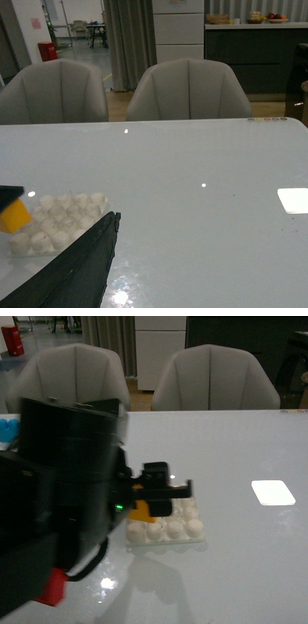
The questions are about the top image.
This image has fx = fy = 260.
- State the gripper-frame displacement from the fingertips to the yellow block seen at (11, 217). Use centimeters.
= left: 25.1, then down: 17.1, then forward: 17.7
